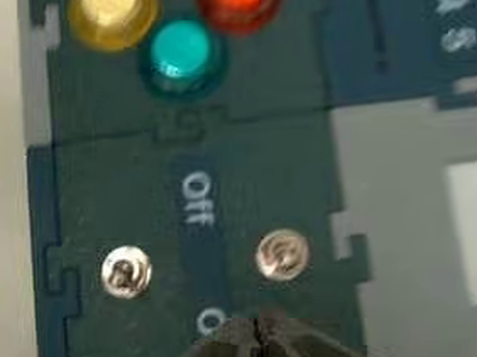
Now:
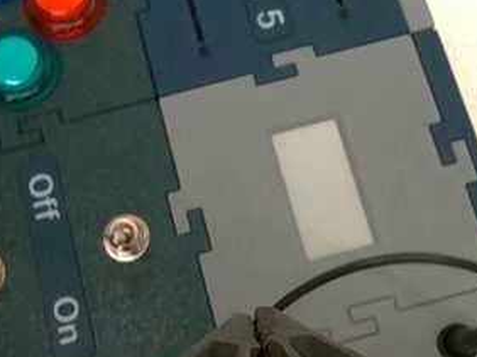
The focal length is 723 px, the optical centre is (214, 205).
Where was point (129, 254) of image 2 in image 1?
[283, 273]
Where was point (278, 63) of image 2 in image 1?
[461, 89]
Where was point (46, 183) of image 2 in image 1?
[202, 184]
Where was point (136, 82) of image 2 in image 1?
[307, 88]
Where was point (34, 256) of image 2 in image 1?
[182, 260]
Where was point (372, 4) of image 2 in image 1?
out of view
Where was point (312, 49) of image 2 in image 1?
out of view
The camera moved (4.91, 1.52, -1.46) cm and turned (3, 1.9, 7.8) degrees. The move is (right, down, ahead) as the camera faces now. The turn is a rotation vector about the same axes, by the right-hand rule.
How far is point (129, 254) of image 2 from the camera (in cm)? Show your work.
In image 1: (283, 273)
Lens distortion: small
Corrected for the turn = (283, 273) rotated by (-3, -1.9, -7.8) degrees = (270, 303)
Parallax in x = 270 - 129 = 141 px
Pixels from centre = 270 - 214 = 56 px
Depth = (focal length * move right - pixels from centre * move ahead) / parallax = (723 * 4.91 - 56 * (-1.46)) / 141 = (3549.93 - (-81.76)) / 141 = 3631.69 / 141 = 25.8 cm
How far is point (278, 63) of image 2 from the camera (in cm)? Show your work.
In image 1: (461, 89)
Lens distortion: small
Corrected for the turn = (461, 89) rotated by (-3, -1.9, -7.8) degrees = (418, 98)
Parallax in x = 418 - 278 = 140 px
Pixels from centre = 418 - 214 = 204 px
Depth = (focal length * move right - pixels from centre * move ahead) / parallax = (723 * 4.91 - 204 * (-1.46)) / 140 = (3549.93 - (-297.84)) / 140 = 3847.77 / 140 = 27.5 cm
